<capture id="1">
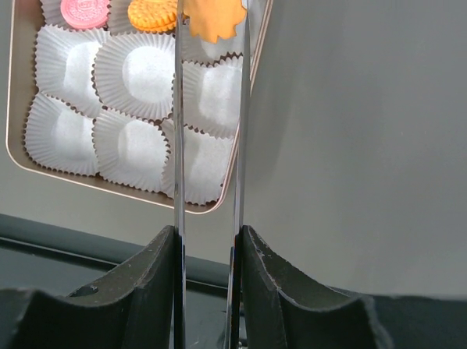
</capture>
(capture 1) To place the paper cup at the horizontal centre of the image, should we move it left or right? right
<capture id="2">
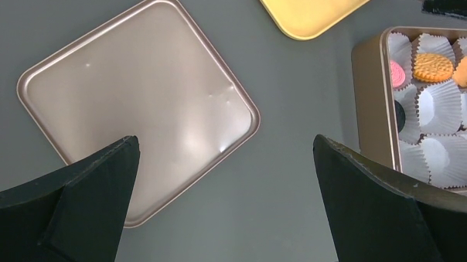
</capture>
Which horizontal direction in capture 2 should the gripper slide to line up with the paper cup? right
